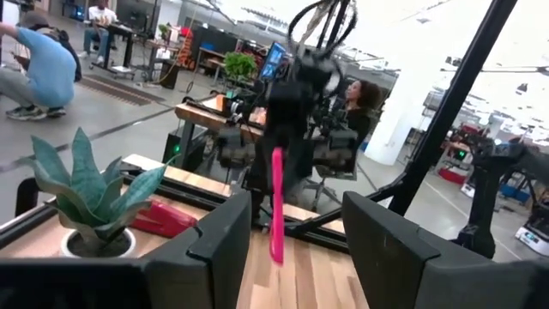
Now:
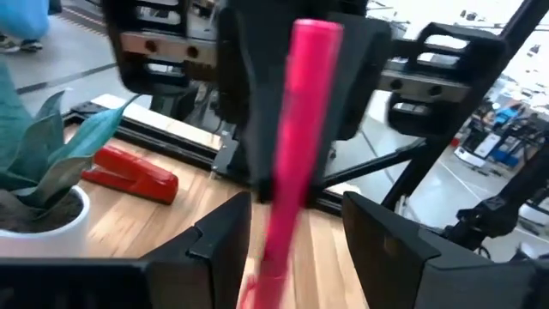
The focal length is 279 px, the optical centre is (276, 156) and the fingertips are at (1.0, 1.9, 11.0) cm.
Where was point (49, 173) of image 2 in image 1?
[116, 215]
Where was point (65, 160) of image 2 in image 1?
[125, 206]
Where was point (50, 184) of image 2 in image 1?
[116, 222]
